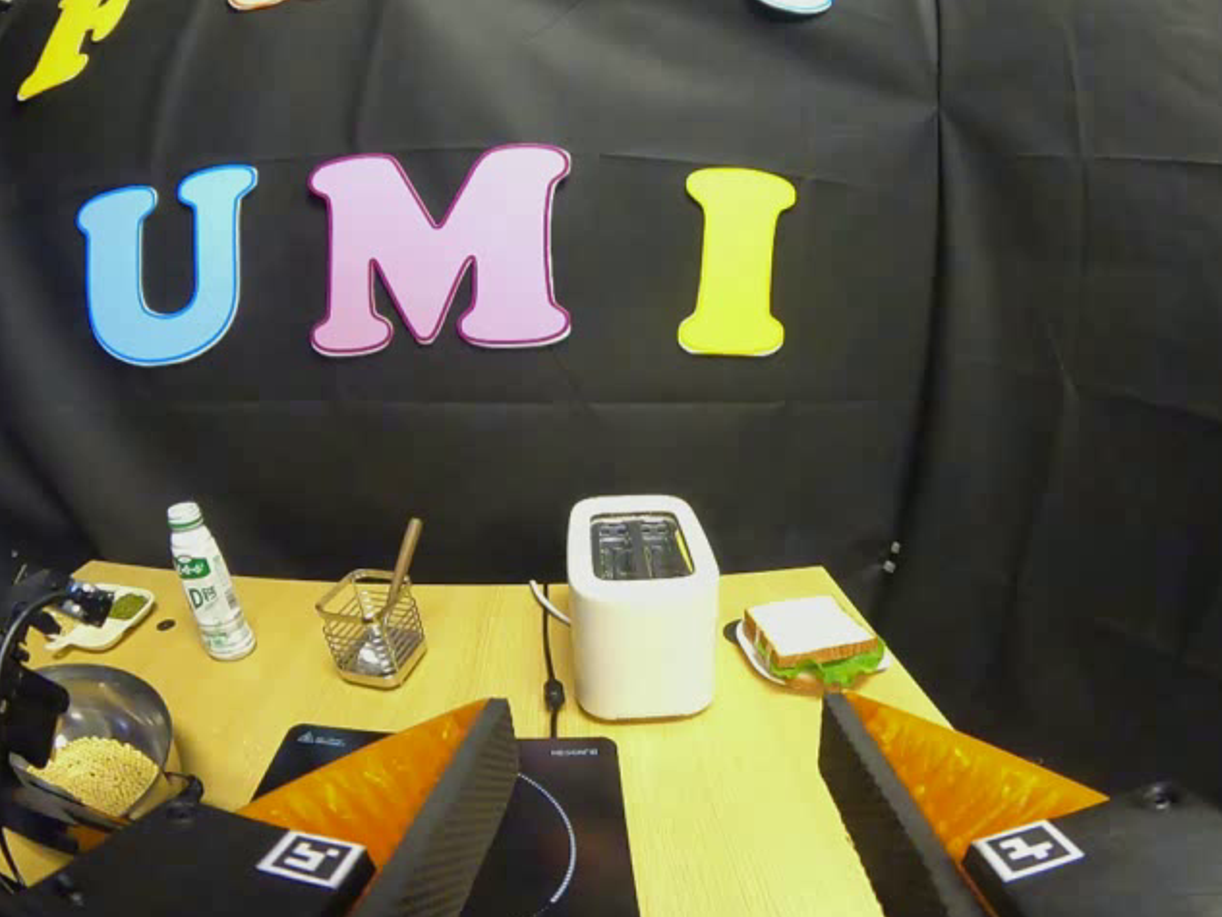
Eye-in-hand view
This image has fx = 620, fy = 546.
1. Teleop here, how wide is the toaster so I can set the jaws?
The physical width of the toaster comes out to 12.2 cm.
